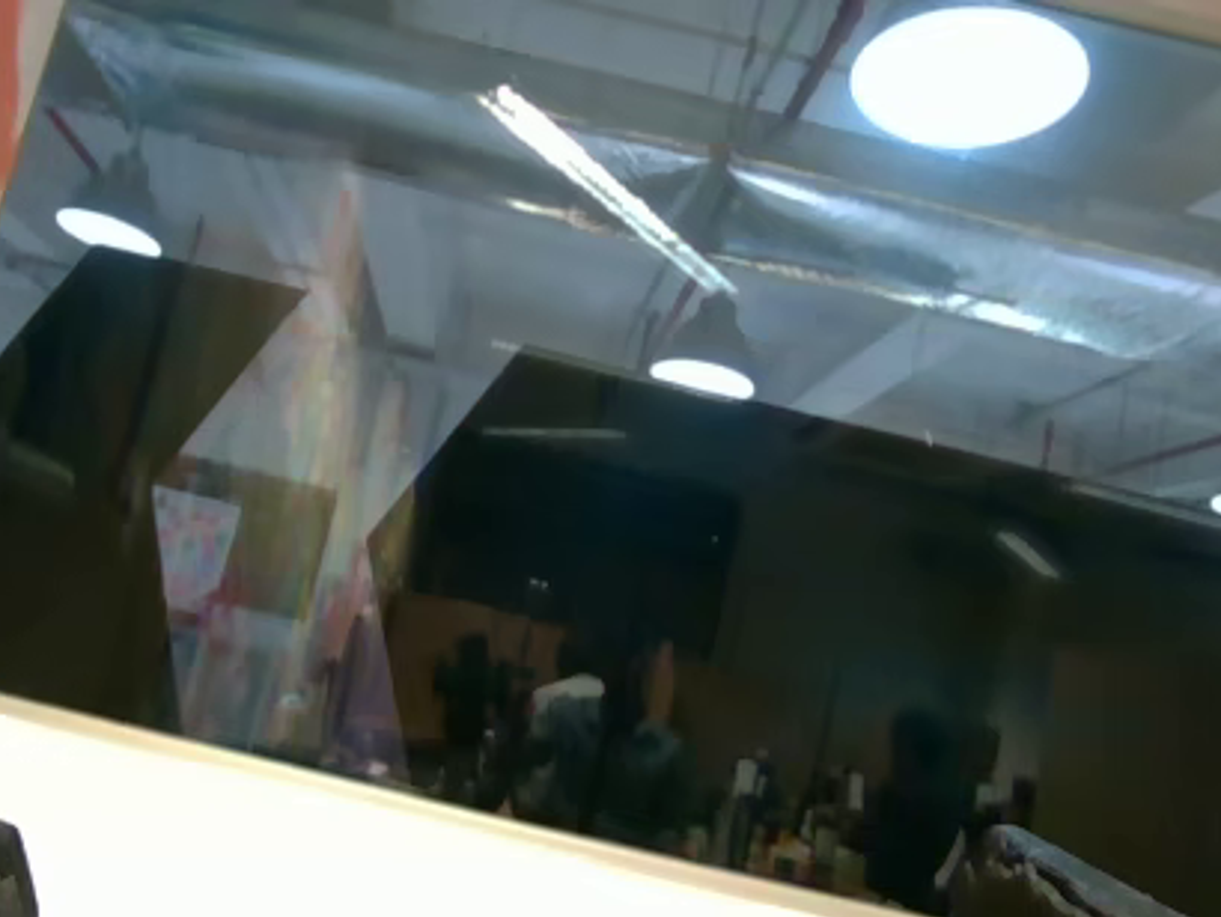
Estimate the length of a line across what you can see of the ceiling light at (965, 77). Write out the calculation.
True size: about 22.8 cm
Edge pixels: (853, 77), (1088, 77)
Apparent size = 1088 - 853 = 235 px
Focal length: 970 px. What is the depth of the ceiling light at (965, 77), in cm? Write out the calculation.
Depth = focal length * true size / apparent size = 970 * 22.8 / 235 = 94.1 cm
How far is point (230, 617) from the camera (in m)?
0.88
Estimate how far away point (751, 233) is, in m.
0.92
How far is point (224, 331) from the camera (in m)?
0.90
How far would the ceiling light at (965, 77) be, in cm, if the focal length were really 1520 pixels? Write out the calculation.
Depth = focal length * true size / apparent size = 1520 * 22.8 / 235 = 147.5 cm
